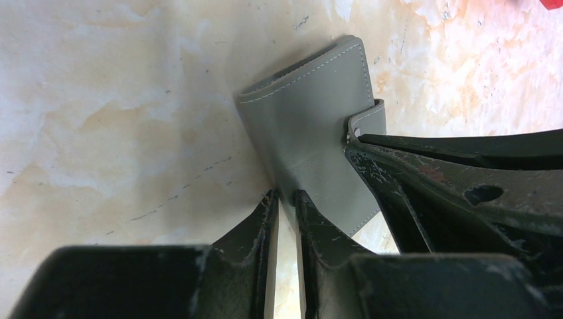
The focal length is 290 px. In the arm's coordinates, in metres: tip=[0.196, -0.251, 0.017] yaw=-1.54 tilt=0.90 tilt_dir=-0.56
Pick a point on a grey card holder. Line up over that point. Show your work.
Grey card holder: at (298, 106)
Going straight down, the gripper lands at: (285, 196)
Offset right in the picture ≈ 0.003 m
Offset up in the picture ≈ 0.046 m
Picture right, in the arm's axes = (cos(yaw), sin(yaw)) = (cos(-1.54), sin(-1.54)) = (0.031, -1.000)
Picture up, in the arm's axes = (-sin(yaw), cos(yaw)) = (1.000, 0.031)
Move = offset right · picture right + offset up · picture up = 0.003 · (0.031, -1.000) + 0.046 · (1.000, 0.031) = (0.046, -0.002) m
Goal = tip + move = (0.196, -0.251) + (0.046, -0.002) = (0.242, -0.253) m
Distance to move = √(0.046² + (-0.002)²) = 0.046 m
Already lined up (within 0.02 m)? 0.046 ≥ 0.02, so no
